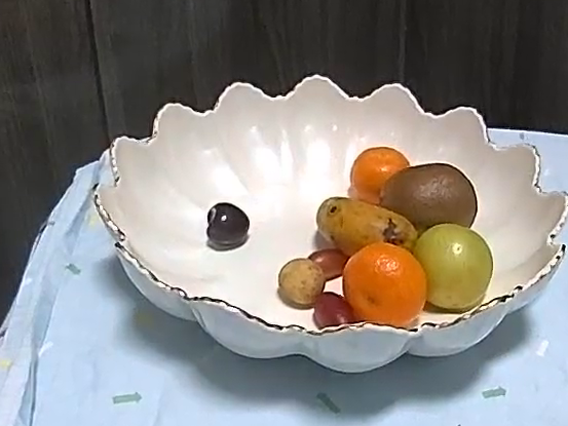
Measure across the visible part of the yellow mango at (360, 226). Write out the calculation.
Actual size ≈ 5.7 cm
Edges: (317, 226), (413, 226)
Size in the image = 413 − 317 = 96 px
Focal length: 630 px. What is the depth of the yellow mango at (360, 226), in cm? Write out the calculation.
Depth = focal length × actual size ÷ size in the image = 630 × 5.7 ÷ 96 = 37.4 cm
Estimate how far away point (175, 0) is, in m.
0.592
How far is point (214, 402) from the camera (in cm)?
31.5
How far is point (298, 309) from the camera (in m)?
0.359
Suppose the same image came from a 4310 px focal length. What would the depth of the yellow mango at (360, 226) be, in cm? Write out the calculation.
Depth = focal length × actual size ÷ size in the image = 4310 × 5.7 ÷ 96 = 255.9 cm
